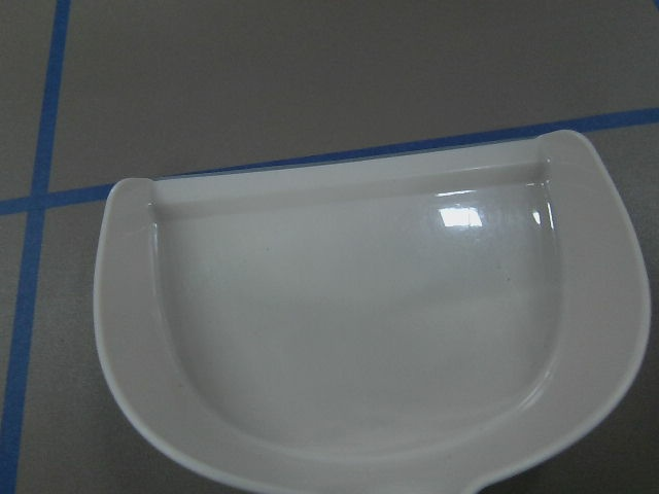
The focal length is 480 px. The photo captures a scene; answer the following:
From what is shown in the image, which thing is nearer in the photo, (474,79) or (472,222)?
(472,222)

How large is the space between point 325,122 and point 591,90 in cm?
15.7

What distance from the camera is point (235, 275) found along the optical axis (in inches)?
9.52

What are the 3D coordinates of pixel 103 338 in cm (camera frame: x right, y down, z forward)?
(-9.9, 3.9, 21.0)

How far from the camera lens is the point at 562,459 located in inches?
7.92

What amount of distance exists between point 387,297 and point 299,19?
0.201 metres

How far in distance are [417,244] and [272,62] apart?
153mm

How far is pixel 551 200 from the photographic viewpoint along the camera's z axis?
250mm

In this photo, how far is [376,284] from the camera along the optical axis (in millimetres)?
236

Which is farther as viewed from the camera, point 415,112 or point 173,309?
point 415,112

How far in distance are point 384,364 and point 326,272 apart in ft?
0.174

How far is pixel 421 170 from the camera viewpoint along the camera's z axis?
25.6cm

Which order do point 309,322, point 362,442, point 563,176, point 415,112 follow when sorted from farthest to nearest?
1. point 415,112
2. point 563,176
3. point 309,322
4. point 362,442

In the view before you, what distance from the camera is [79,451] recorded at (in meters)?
0.215

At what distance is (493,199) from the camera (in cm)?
25.1

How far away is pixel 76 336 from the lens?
9.31 inches

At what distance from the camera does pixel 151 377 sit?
21.3cm

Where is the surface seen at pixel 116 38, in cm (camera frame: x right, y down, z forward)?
(-14.1, -14.0, 31.7)

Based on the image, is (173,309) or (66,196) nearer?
(173,309)

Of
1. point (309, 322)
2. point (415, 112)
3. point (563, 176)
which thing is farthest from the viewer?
point (415, 112)

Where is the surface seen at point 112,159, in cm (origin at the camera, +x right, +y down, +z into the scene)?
(-12.7, -5.3, 27.9)

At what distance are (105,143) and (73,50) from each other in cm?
8.3

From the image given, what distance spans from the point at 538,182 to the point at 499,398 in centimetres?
11.6
